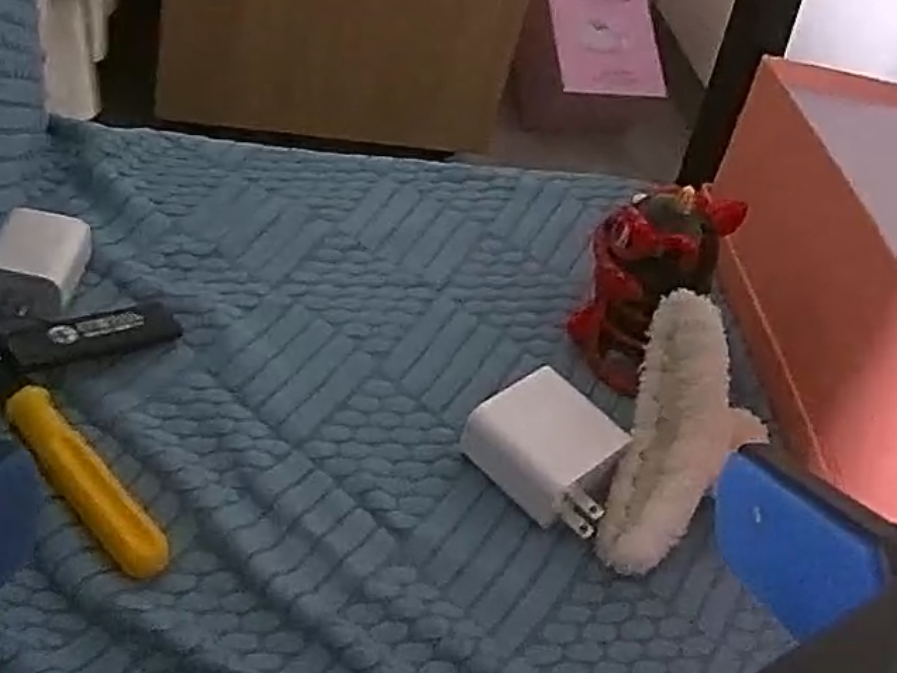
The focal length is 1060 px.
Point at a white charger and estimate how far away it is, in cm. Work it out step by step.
Position in the image: (547, 439)
Edge pixels: (490, 397), (584, 480)
Apparent size = √((584 - 490)² + (480 - 397)²) = 125 px
Physical size ≈ 5.2 cm
Depth = focal length · physical size / apparent size = 1060 · 5.2 / 125 = 44.1 cm
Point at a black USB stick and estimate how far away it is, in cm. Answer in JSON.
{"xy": [93, 334], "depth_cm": 44.2}
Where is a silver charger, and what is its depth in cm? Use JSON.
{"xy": [34, 262], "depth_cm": 45.4}
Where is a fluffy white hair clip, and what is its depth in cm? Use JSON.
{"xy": [672, 432], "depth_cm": 40.8}
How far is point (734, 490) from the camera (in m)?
0.133
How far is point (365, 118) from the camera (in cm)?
126.3
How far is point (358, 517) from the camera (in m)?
0.407
